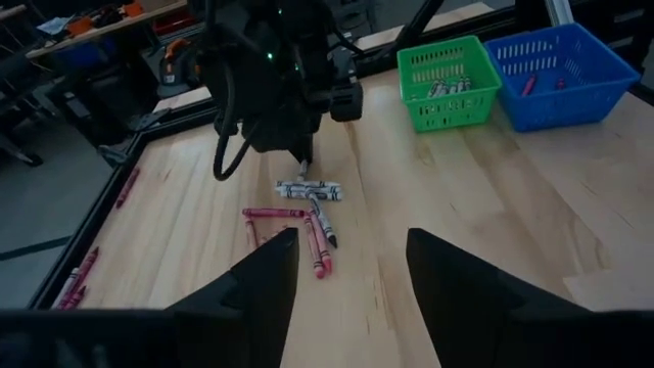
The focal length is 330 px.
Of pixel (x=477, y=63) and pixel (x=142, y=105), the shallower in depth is pixel (x=477, y=63).
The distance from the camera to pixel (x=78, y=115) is 101 in.
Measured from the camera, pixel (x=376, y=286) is 12 in away.
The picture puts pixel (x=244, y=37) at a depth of 10 in.
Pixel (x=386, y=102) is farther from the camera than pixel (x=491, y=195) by 7 in.
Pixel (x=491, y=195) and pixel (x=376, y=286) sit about 6 in from each other.
